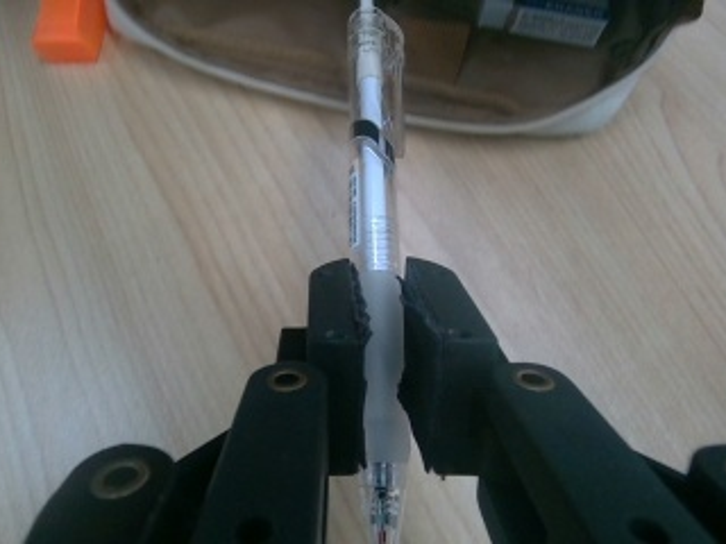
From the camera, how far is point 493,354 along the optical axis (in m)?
0.07

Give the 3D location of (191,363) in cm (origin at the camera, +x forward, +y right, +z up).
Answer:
(15.3, -5.4, -2.9)

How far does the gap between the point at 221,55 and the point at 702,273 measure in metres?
0.18

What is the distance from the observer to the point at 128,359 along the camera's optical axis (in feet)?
0.50

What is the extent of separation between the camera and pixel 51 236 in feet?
0.55

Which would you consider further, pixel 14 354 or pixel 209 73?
pixel 209 73

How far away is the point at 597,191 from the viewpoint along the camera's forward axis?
17.4 centimetres

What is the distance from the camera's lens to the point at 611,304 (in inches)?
6.29

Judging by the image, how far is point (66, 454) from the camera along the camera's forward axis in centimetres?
14.4

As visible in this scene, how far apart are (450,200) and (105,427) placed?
0.439 feet

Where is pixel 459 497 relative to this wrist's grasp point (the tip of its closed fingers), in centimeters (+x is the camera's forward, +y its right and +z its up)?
(2.7, 2.5, -5.7)

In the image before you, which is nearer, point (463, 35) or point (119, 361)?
point (119, 361)

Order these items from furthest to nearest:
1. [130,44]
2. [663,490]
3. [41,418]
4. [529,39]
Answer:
[130,44] > [529,39] > [41,418] > [663,490]

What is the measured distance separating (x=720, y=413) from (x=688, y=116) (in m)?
0.10

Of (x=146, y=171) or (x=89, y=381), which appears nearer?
(x=89, y=381)

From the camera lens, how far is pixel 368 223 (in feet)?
0.31

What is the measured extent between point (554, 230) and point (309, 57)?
0.11 meters

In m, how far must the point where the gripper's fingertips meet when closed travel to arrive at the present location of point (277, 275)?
0.06

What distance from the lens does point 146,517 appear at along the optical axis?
4.9 cm

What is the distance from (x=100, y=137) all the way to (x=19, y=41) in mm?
67

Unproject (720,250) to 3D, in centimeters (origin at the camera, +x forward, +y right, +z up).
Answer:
(16.6, 11.6, 0.7)

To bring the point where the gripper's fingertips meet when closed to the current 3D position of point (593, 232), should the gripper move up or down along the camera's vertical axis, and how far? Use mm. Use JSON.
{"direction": "up", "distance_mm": 20}

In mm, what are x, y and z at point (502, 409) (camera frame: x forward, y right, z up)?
(65, 18, -18)

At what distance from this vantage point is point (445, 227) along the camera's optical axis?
169mm

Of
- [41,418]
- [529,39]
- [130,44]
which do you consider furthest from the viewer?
[130,44]

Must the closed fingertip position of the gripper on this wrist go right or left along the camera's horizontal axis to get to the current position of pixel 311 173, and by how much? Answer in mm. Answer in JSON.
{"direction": "left", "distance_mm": 21}

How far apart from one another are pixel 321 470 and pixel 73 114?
192 mm
